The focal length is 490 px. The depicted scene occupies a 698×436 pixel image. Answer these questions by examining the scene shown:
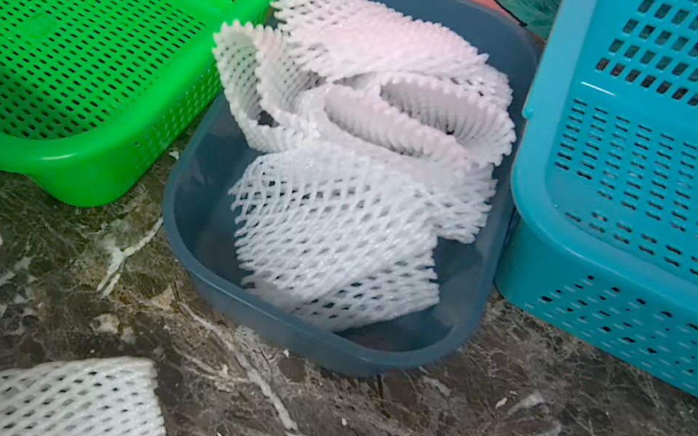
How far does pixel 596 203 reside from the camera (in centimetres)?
38.2

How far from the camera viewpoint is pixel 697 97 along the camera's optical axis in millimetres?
430

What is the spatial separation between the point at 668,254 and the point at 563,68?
6.39 inches

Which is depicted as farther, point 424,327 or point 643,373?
point 643,373

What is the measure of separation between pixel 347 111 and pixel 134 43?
0.711 feet

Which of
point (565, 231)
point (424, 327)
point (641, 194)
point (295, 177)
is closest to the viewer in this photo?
point (565, 231)

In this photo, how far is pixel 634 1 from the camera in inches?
15.58

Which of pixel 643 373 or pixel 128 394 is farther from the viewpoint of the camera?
pixel 643 373

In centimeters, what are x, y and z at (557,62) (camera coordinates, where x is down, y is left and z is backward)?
(-7.0, -9.5, -28.1)

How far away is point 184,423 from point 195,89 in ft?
0.58

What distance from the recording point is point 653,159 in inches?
16.28

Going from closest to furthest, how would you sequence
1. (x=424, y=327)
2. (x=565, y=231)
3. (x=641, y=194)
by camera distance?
1. (x=565, y=231)
2. (x=424, y=327)
3. (x=641, y=194)

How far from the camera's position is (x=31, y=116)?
0.31m

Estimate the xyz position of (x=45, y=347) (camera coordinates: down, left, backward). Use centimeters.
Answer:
(6.9, 17.2, -24.5)

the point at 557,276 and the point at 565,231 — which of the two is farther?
the point at 557,276

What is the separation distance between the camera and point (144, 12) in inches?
15.07

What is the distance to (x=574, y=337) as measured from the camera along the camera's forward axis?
333 mm

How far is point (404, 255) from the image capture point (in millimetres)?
259

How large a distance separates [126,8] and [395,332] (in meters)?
0.31

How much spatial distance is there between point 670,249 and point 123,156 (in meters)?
0.35

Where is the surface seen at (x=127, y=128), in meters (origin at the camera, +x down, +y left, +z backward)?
(-0.039, 0.103, -0.214)

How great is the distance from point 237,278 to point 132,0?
255 millimetres

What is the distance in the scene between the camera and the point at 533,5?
0.49 meters
